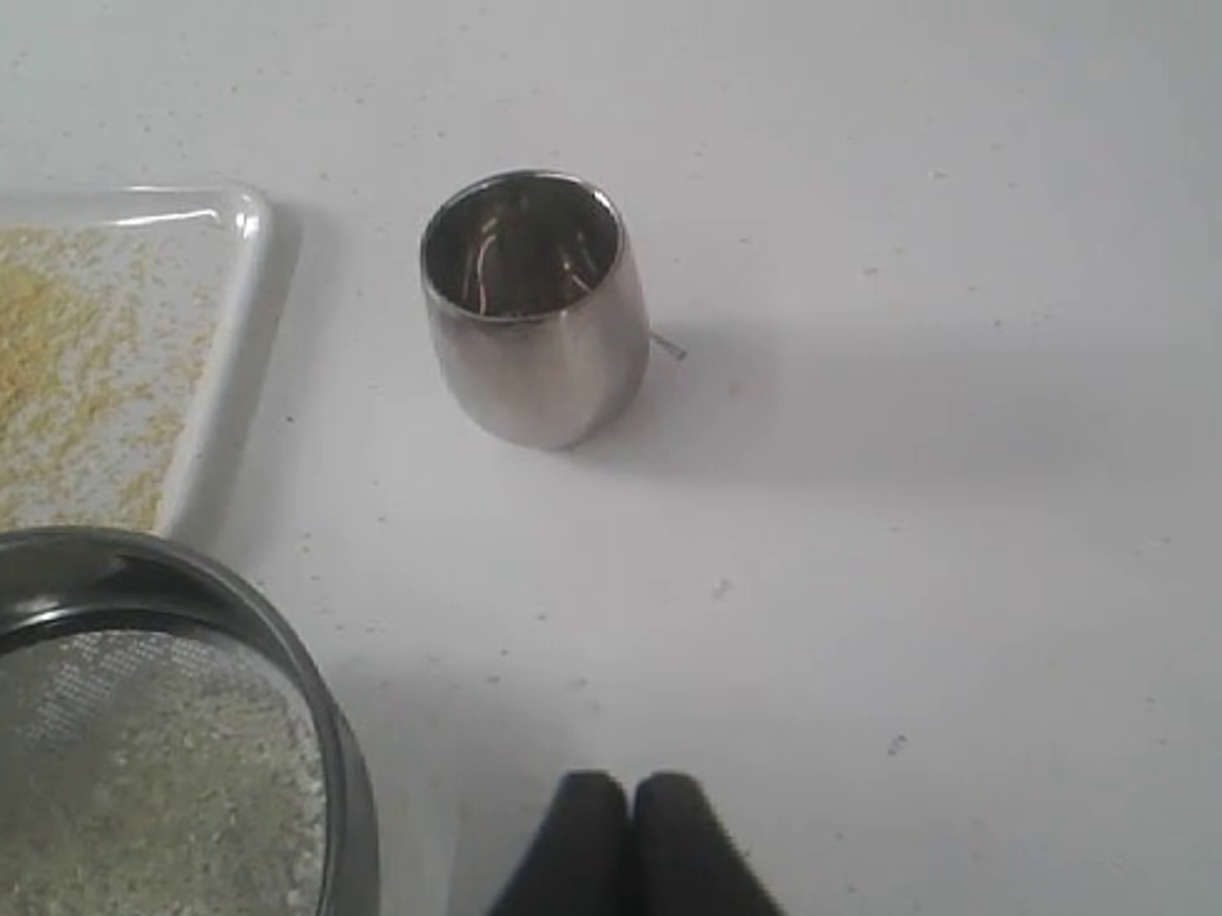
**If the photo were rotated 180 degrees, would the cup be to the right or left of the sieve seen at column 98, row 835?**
left

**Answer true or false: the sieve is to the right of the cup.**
false

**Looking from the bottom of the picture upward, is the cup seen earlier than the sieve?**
no

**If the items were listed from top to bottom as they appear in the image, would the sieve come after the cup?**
yes

